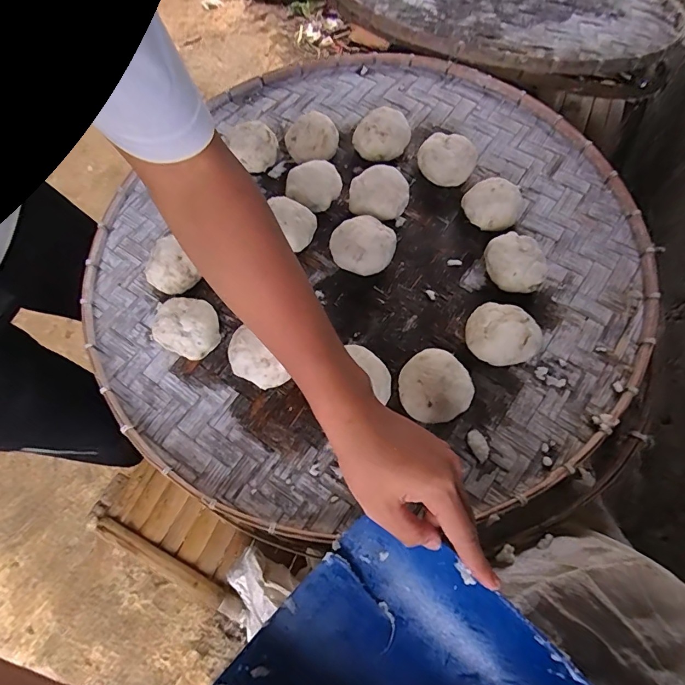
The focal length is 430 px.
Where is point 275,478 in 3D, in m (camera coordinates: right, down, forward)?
(-0.072, 0.147, 0.463)

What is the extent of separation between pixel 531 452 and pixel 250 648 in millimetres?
334

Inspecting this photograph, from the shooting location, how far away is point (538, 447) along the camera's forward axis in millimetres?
468

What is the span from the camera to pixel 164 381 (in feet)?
1.68

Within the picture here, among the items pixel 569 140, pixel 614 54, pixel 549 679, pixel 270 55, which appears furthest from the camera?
pixel 270 55

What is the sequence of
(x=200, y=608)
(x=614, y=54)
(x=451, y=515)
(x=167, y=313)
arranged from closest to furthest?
(x=451, y=515) → (x=167, y=313) → (x=614, y=54) → (x=200, y=608)

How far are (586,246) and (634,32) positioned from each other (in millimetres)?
487

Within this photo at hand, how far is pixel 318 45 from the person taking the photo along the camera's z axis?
5.564ft

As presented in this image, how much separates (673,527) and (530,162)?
0.52 meters

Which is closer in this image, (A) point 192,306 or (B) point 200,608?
(A) point 192,306

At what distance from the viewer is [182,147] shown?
0.31 m

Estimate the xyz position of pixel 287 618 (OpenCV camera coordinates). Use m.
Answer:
(-0.048, 0.244, 0.378)

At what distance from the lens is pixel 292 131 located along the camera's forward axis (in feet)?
1.94

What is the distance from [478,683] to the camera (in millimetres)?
370

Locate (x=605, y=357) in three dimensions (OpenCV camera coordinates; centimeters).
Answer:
(31.1, 1.7, 50.7)

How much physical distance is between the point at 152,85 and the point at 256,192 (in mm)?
98

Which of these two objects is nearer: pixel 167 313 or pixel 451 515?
pixel 451 515

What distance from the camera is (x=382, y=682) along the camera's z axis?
373 millimetres

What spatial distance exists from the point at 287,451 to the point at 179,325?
0.18 metres

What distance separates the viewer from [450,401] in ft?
1.46

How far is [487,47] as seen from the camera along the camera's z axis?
0.69 m

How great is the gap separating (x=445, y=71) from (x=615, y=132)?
623mm
